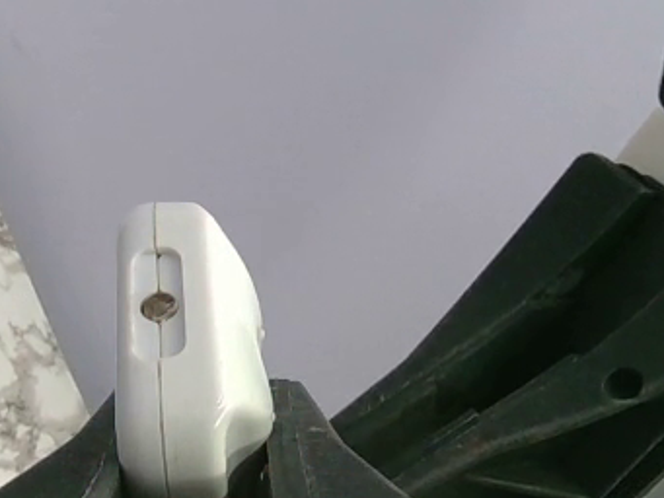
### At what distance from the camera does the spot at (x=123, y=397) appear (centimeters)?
Maybe 9.5 cm.

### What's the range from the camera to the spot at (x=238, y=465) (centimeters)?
10.2 cm or so.

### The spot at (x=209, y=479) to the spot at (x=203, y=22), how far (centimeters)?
Straight line: 73.3 cm.

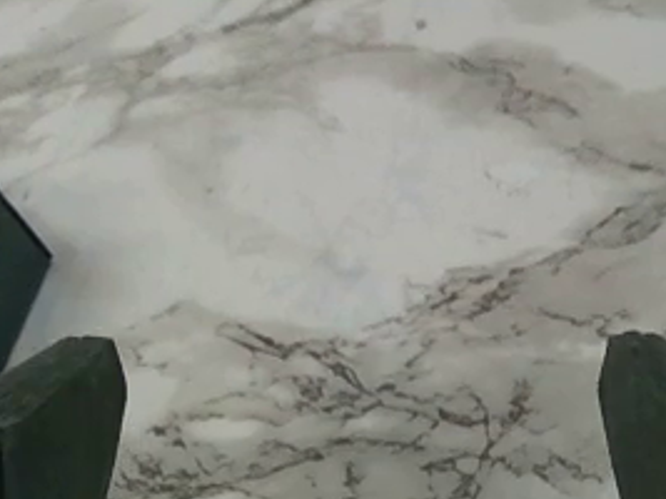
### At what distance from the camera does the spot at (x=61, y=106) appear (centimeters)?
Maybe 30.5 cm.

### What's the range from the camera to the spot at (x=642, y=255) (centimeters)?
23.8 cm or so.

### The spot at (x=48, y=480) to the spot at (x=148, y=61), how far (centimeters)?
Straight line: 20.7 cm.

